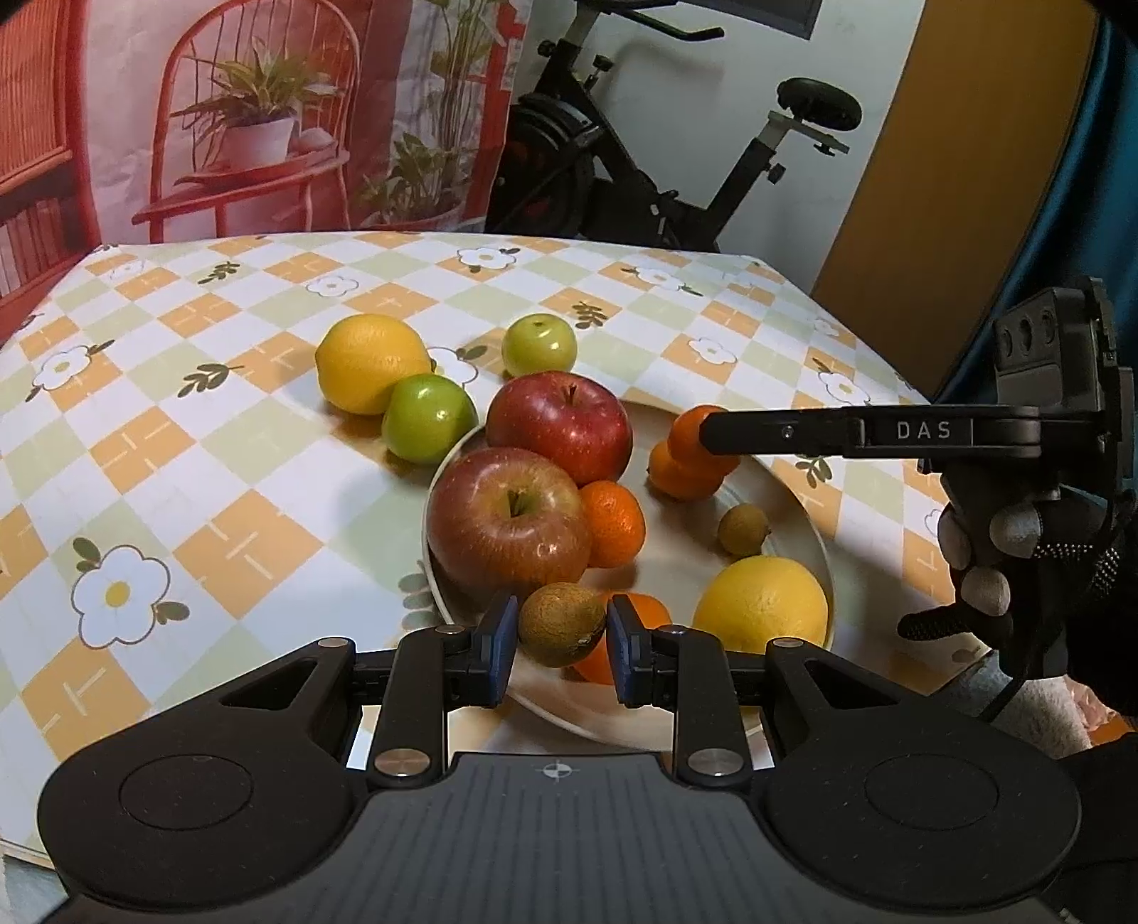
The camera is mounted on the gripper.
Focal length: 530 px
Could you work out the distance between the exercise bike at <551, 190> and the red apple at <567, 418> (metres)?
1.343 m.
Is the green fruit at <428, 415> more than 0.03 m in width?
Yes.
What's the depth of the exercise bike in this frame (metres)?
1.326 m.
